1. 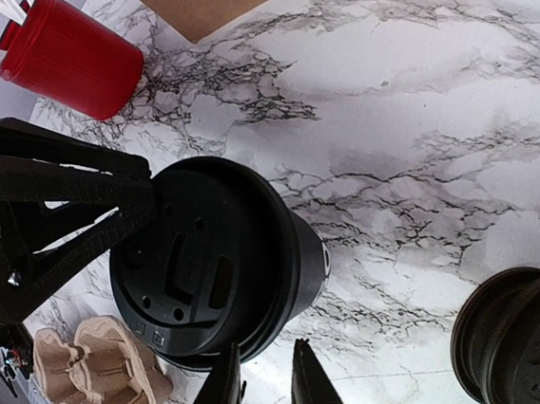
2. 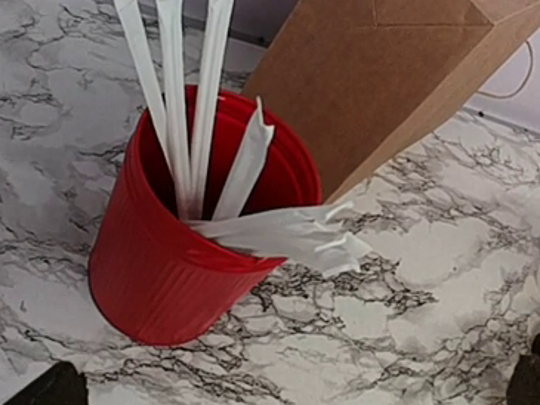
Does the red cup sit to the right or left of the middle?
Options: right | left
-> left
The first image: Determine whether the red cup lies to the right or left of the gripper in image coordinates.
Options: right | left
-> left
